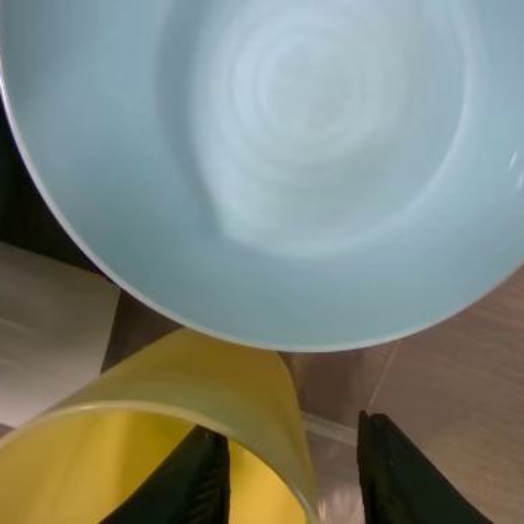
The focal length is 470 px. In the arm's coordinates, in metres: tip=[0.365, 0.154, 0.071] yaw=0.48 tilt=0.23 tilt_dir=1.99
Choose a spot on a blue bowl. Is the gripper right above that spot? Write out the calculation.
Blue bowl: at (312, 159)
Spot straight below the gripper: (303, 313)
Error right in the picture ≈ 0.002 m
Error up in the picture ≈ 0.054 m
Picture right, in the arm's axes = (cos(yaw), sin(yaw)) = (cos(0.48), sin(0.48)) = (0.887, 0.462)
Picture up, in the arm's axes = (-sin(yaw), cos(yaw)) = (-0.462, 0.887)
Move = error right × picture right + error up × picture up = 0.002 × (0.887, 0.462) + 0.054 × (-0.462, 0.887) = (-0.023, 0.049) m
Goal = tip + move = (0.365, 0.154) + (-0.023, 0.049) = (0.342, 0.203) m
Distance to move = √((-0.023)² + 0.049²) = 0.054 m
Lined up (within 0.02 m)? 0.054 ≥ 0.02, so no
